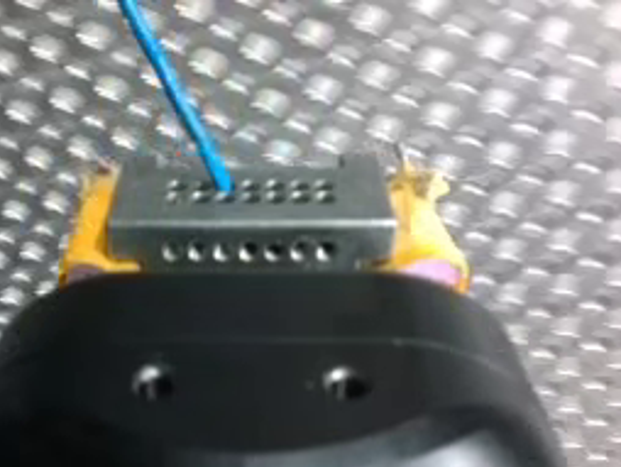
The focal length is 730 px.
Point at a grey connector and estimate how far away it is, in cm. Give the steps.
Position in the image: (245, 221)
Edges: (108, 216), (389, 212)
Size in pixels = sqrt((389 - 108)^2 + (216 - 212)^2) = 281 px
Physical size ≈ 4.6 cm
Depth = focal length * physical size / size in pixels = 730 * 4.6 / 281 = 12.0 cm
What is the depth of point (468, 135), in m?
0.276
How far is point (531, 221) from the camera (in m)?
0.288
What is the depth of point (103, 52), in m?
0.285
